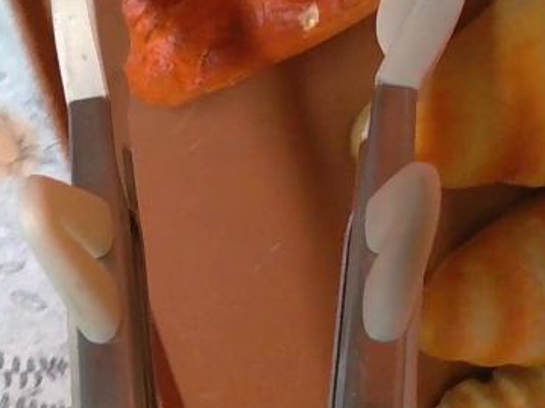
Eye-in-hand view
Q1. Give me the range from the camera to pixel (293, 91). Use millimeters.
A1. roughly 204 mm

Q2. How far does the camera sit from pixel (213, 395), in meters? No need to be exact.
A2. roughly 0.22 m

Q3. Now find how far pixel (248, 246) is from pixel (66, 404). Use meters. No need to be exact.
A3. roughly 0.09 m

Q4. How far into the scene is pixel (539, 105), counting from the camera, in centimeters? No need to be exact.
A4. roughly 19 cm

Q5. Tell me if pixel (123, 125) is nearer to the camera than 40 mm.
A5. no

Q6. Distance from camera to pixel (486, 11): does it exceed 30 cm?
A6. no

